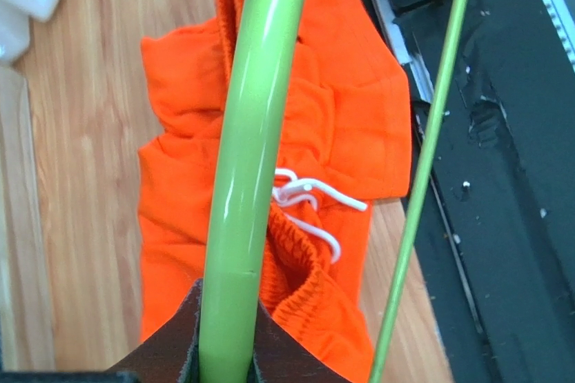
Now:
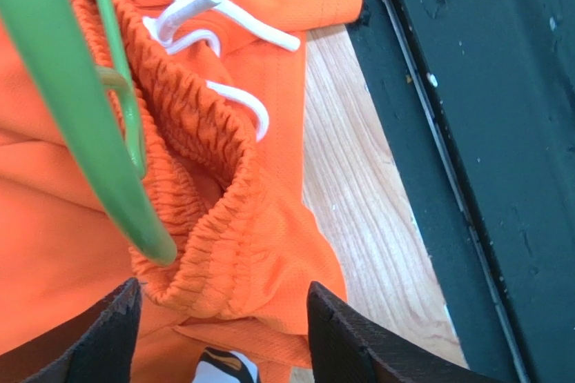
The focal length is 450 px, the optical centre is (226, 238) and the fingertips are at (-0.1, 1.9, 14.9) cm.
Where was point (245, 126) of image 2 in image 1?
[320, 253]
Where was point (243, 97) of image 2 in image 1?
[325, 235]
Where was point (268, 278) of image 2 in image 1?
[322, 346]
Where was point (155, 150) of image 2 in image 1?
[267, 260]
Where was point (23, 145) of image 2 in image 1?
[194, 245]
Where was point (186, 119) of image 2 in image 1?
[286, 244]
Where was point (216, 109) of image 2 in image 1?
[301, 242]
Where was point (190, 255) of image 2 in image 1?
[274, 319]
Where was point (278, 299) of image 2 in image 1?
[327, 360]
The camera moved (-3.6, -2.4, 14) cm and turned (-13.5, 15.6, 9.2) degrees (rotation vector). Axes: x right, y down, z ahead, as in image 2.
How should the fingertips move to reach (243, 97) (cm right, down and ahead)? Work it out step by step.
Same point in image 1: (325, 235)
Lens distortion: small
With the camera's turn undone = (325, 235) rotated by (13.5, -15.6, -9.2) degrees = (192, 122)
Parallax in x = 192 - 243 = -51 px
Pixels from centre = 192 - 226 = -34 px
Depth = (focal length * move right - pixels from centre * move ahead) / parallax = (450 * (-3.6) - (-34) * 14) / (-51) = (-1620 - (-476)) / (-51) = -1144 / (-51) = 22.4 cm
Right of the camera = (x - centre x) * depth / focal length = (243 - 226) * 22.4 / 450 = 0.8 cm
Down from the camera = (y - centre y) * depth / focal length = (97 - 238) * 22.4 / 450 = -7.0 cm
From the fingertips = (right, down, depth) - fingertips = (0.8, -7.0, 22.4) - (-0.1, 1.9, 14.9) = (0.9, -8.9, 7.5) cm
If I closed now, would that point be between the fingertips? no
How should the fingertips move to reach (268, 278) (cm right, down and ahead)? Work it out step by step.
Same point in image 1: (322, 346)
Lens distortion: small
With the camera's turn undone = (322, 346) rotated by (13.5, -15.6, -9.2) degrees = (204, 230)
Parallax in x = 204 - 268 = -64 px
Pixels from centre = 204 - 226 = -22 px
Depth = (focal length * move right - pixels from centre * move ahead) / parallax = (450 * (-3.6) - (-22) * 14) / (-64) = (-1620 - (-308)) / (-64) = -1312 / (-64) = 20.5 cm
Right of the camera = (x - centre x) * depth / focal length = (268 - 226) * 20.5 / 450 = 1.9 cm
Down from the camera = (y - centre y) * depth / focal length = (278 - 238) * 20.5 / 450 = 1.8 cm
From the fingertips = (right, down, depth) - fingertips = (1.9, 1.8, 20.5) - (-0.1, 1.9, 14.9) = (2.0, -0.1, 5.6) cm
If I closed now, would that point be between the fingertips? no
